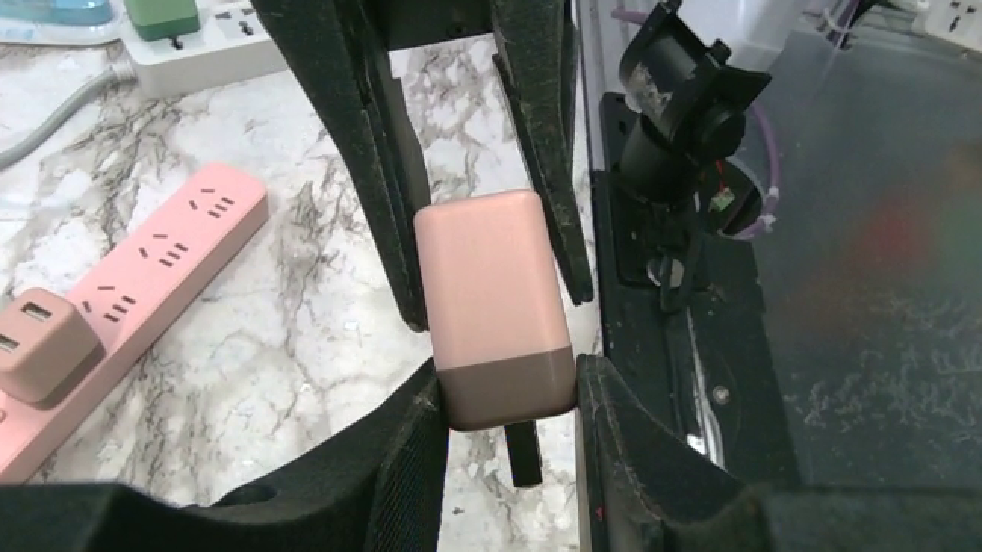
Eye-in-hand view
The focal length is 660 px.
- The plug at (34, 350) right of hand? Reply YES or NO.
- NO
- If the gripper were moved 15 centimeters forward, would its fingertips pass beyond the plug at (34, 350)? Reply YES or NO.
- YES
